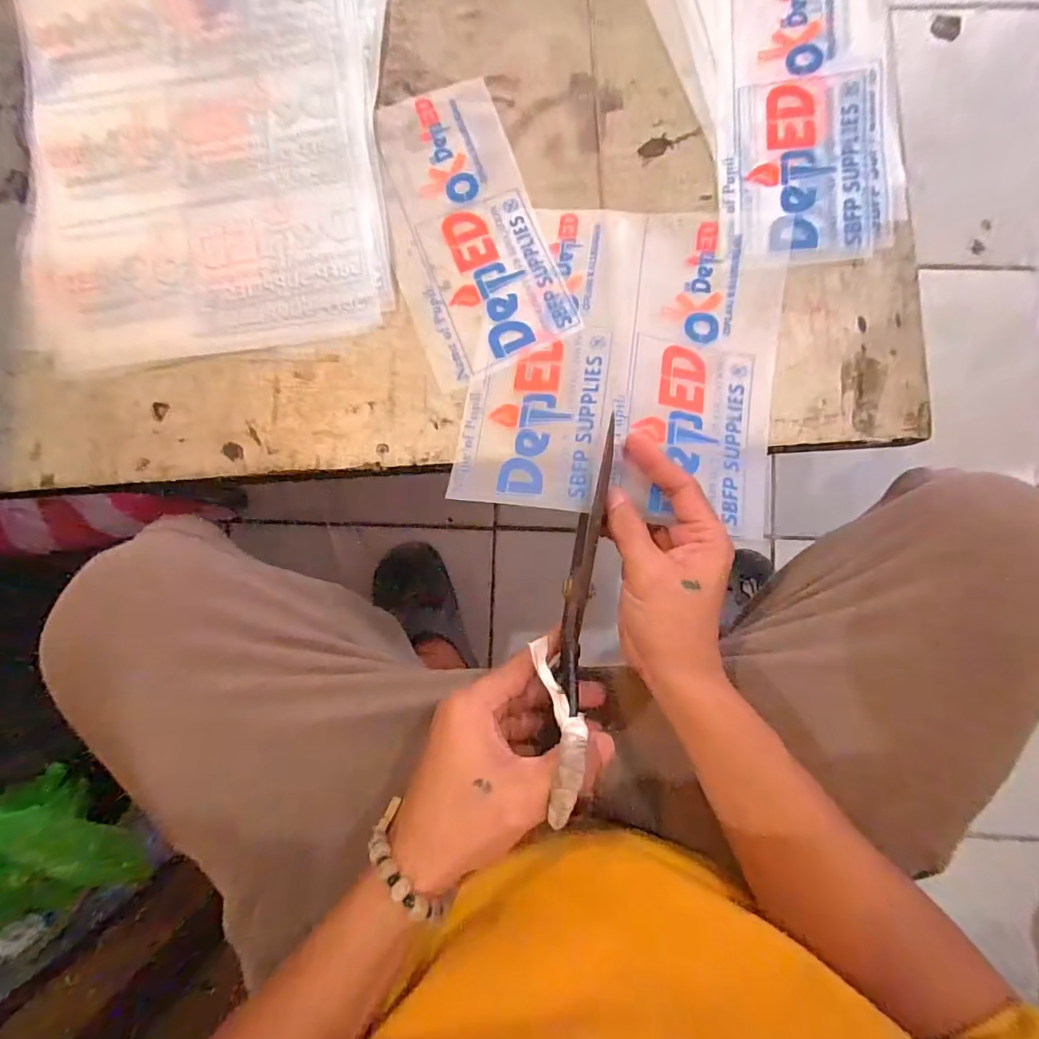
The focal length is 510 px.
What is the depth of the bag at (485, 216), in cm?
38.6
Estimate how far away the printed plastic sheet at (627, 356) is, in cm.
35.6
